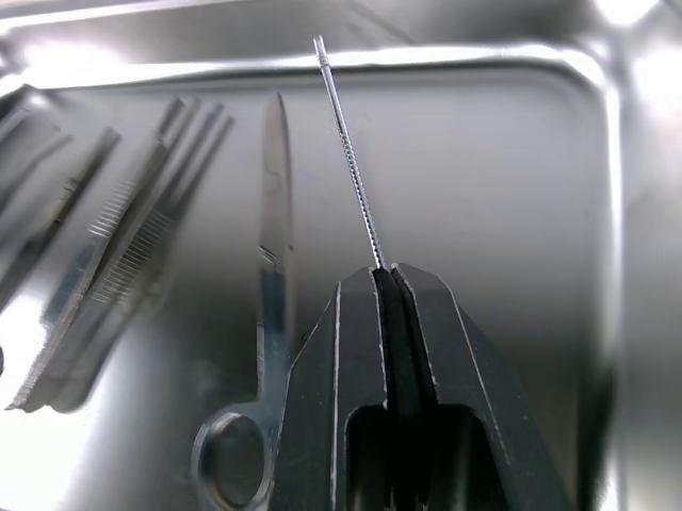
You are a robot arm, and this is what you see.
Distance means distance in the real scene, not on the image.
range the spot at pixel (x=65, y=460) to the spot at pixel (x=629, y=128): 19 cm
the spot at pixel (x=57, y=235) z-depth: 17 cm
the spot at pixel (x=629, y=128) depth from viewpoint: 12 cm
further back: the spot at pixel (x=37, y=217) or the spot at pixel (x=463, y=237): The spot at pixel (x=37, y=217)
measured distance the spot at pixel (x=283, y=317) to the spot at pixel (x=463, y=237): 6 cm
camera depth of the spot at pixel (x=65, y=460): 12 cm
the spot at pixel (x=57, y=235) to the spot at pixel (x=62, y=395) straight line: 7 cm
camera range to the spot at pixel (x=283, y=317): 12 cm
